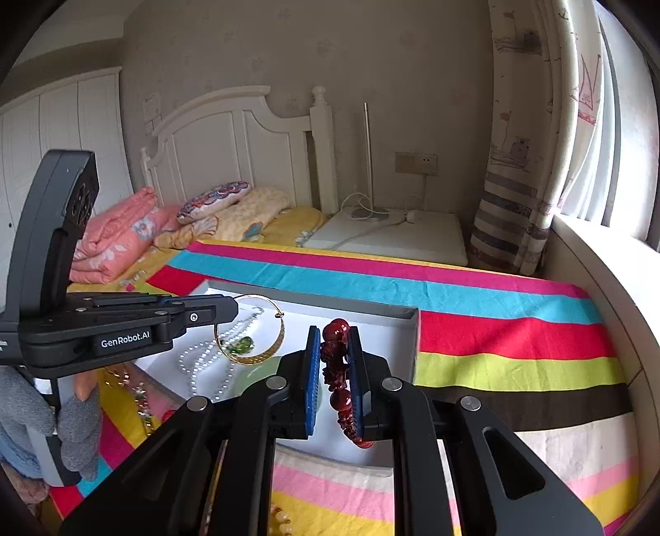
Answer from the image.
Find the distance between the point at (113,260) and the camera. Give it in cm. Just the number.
78.7
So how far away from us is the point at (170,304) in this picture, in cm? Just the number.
13.2
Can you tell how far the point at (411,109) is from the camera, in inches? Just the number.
32.5
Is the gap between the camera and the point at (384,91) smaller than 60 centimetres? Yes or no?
no
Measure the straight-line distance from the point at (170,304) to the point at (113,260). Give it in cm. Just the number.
106.6
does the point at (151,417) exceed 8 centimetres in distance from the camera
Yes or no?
yes
